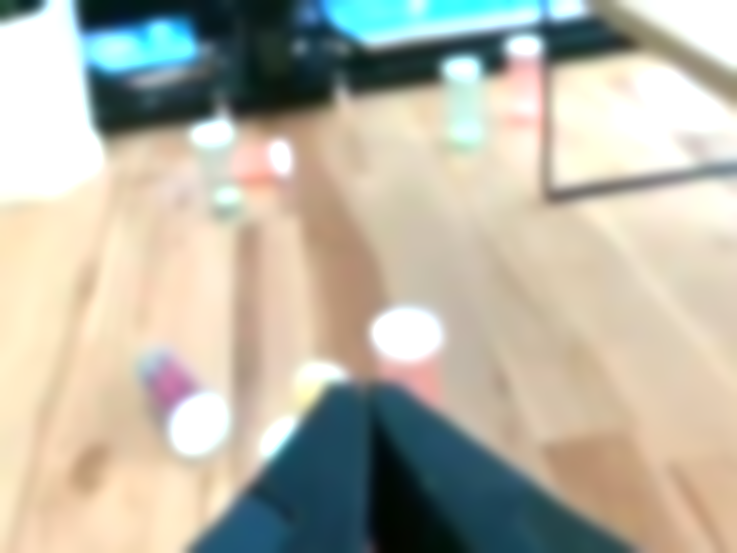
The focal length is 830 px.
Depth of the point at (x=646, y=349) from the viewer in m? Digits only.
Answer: 0.405
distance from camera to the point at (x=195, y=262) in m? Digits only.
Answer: 0.520
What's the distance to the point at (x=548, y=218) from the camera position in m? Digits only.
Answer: 0.522
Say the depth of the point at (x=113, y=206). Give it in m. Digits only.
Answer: 0.605
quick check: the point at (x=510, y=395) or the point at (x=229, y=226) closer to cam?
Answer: point at (x=510, y=395)
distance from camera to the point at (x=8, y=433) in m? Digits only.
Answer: 0.393
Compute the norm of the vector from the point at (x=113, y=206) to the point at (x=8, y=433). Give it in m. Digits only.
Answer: 0.249
